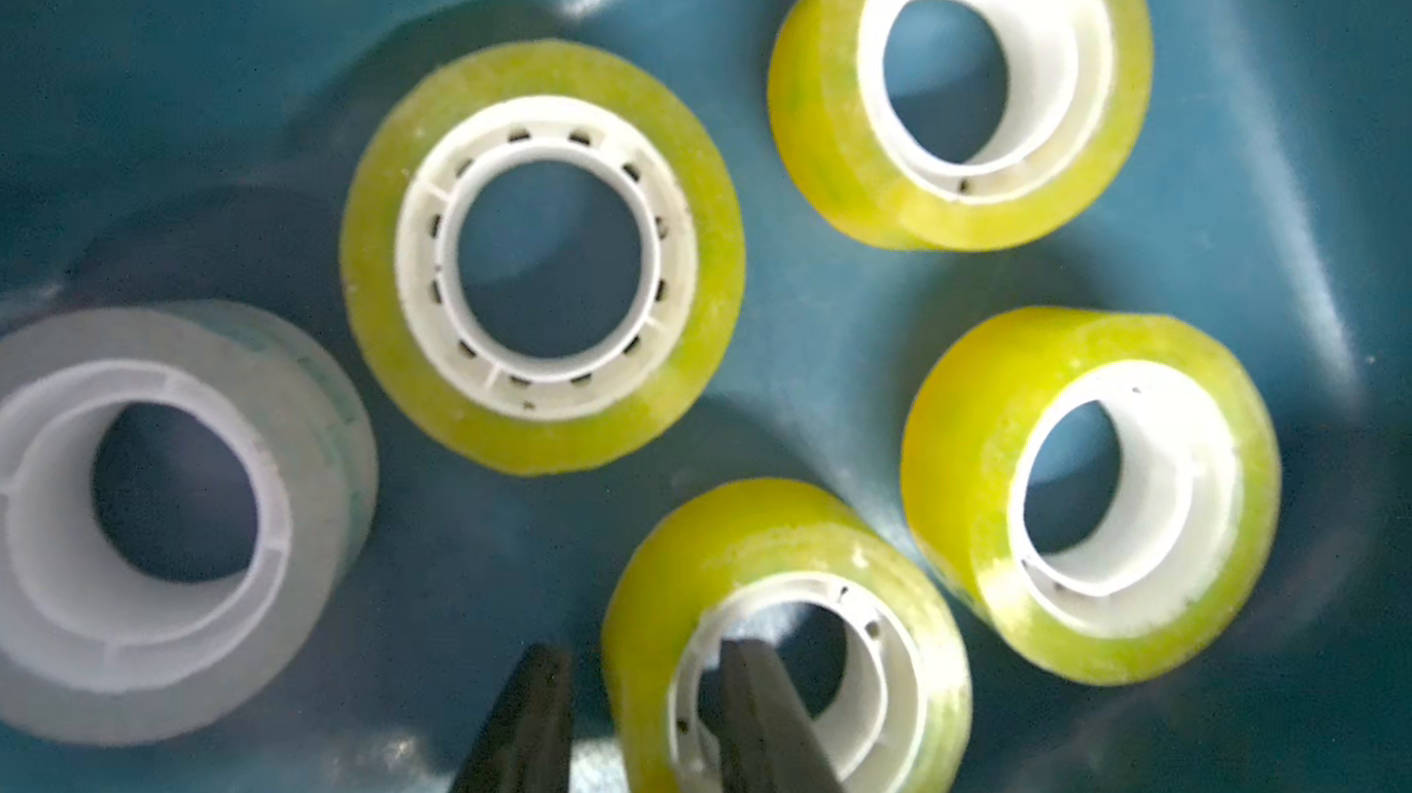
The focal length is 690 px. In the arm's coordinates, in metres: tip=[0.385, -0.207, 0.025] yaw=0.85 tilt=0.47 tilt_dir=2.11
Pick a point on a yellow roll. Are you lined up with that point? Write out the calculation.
Yellow roll: pixel (759, 523)
Going straight down, the gripper lands at: (633, 687)
Gap right in the picture: about 0.016 m
Gap up in the picture: about 0.022 m
Picture right, in the arm's axes = (cos(yaw), sin(yaw)) = (cos(0.85), sin(0.85)) = (0.660, 0.751)
Picture up, in the arm's axes = (-sin(yaw), cos(yaw)) = (-0.751, 0.660)
Move = gap right * picture right + gap up * picture up = 0.016 * (0.660, 0.751) + 0.022 * (-0.751, 0.660) = (-0.006, 0.027) m
New position = tip + move = (0.385, -0.207) + (-0.006, 0.027) = (0.379, -0.180) m
Distance to move = sqrt((-0.006)^2 + 0.027^2) = 0.028 m
Lined up (within 0.02 m)? 0.028 >= 0.02, so no
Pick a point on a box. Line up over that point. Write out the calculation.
Box: pixel (66, 19)
Going straight down, the gripper lands at: (633, 687)
Gap right in the picture: about -0.067 m
Gap up in the picture: about 0.081 m
Picture right, in the arm's axes = (cos(yaw), sin(yaw)) = (cos(0.85), sin(0.85)) = (0.660, 0.751)
Picture up, in the arm's axes = (-sin(yaw), cos(yaw)) = (-0.751, 0.660)
Move = gap right * picture right + gap up * picture up = -0.067 * (0.660, 0.751) + 0.081 * (-0.751, 0.660) = (-0.105, 0.003) m
New position = tip + move = (0.385, -0.207) + (-0.105, 0.003) = (0.280, -0.204) m
Distance to move = sqrt((-0.105)^2 + 0.003^2) = 0.105 m
Lined up before moving (within 0.02 m)? 0.105 >= 0.02, so no
